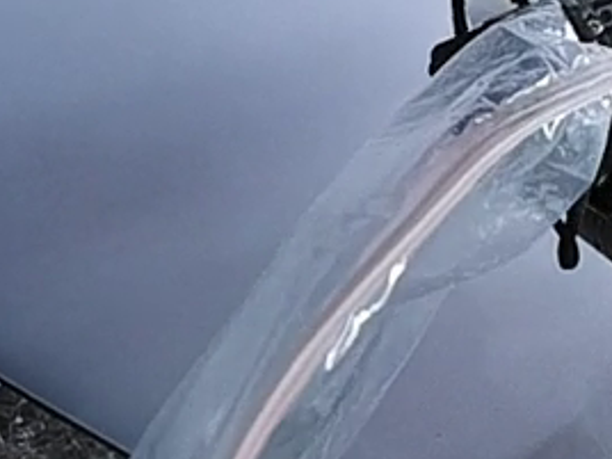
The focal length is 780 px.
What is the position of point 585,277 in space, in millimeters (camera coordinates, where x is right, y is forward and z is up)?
(258, 690, -41)

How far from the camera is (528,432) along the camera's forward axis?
0.724m

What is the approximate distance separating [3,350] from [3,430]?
14.6cm

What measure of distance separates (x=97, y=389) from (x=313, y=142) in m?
0.319

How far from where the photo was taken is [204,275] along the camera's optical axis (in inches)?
27.88

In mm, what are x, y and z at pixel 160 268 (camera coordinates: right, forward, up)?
(-133, 710, -36)

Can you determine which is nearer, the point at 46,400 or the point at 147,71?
the point at 147,71

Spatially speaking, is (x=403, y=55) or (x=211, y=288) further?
(x=211, y=288)

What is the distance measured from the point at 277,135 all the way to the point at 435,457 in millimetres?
341

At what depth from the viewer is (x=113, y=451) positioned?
674 mm

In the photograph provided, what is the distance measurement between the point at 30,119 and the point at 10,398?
0.850 ft

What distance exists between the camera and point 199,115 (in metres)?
0.680

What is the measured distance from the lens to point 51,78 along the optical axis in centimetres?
68.3

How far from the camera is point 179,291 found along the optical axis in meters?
0.712

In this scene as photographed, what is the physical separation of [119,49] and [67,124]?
86mm

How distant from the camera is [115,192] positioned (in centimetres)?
69.9

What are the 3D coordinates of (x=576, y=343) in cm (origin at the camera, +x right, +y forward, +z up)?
(25.6, 70.3, -10.3)

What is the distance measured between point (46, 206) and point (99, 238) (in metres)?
0.060

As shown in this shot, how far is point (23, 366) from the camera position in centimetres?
74.0

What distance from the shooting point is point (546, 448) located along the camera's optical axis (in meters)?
0.725
